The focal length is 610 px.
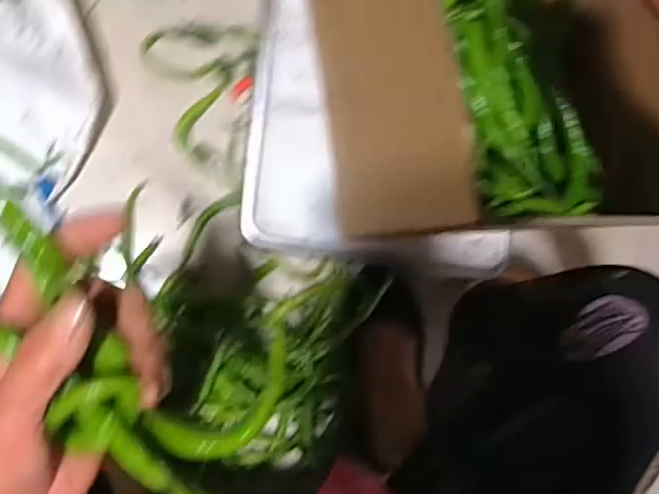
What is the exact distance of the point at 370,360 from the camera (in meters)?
0.69

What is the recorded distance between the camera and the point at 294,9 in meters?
0.62

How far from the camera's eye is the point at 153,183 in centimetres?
67.9

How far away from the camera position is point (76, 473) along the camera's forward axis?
248 mm

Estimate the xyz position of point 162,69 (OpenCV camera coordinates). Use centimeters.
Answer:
(-18.9, -21.3, 68.3)

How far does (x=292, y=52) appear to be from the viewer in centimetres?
61.5

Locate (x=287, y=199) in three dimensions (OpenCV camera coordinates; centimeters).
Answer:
(-4.1, -4.7, 61.1)

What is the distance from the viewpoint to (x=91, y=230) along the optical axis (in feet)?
0.84

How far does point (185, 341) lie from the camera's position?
2.181 ft

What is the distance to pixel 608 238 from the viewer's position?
74.8 centimetres

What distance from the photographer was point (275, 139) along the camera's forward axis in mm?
612
